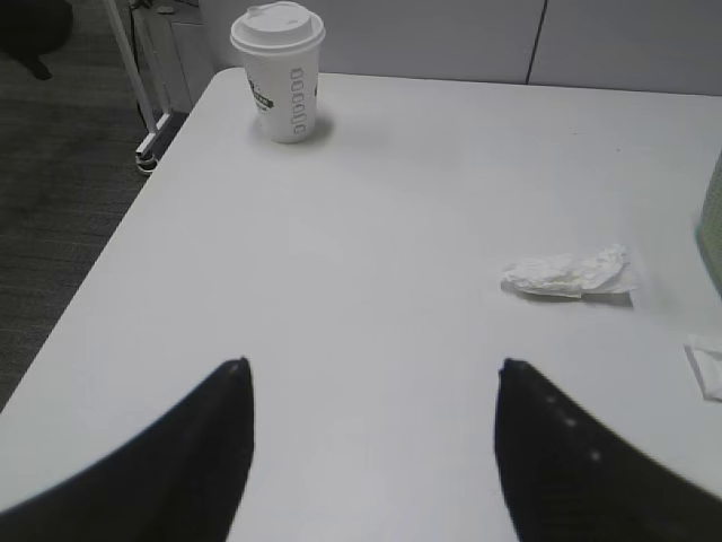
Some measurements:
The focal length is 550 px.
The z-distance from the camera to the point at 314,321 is 434mm.
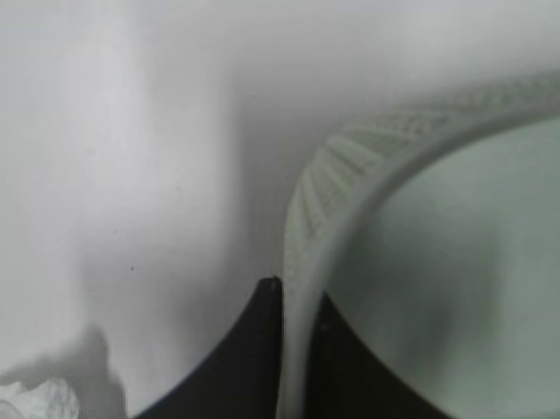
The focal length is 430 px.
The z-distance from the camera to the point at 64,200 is 143mm.
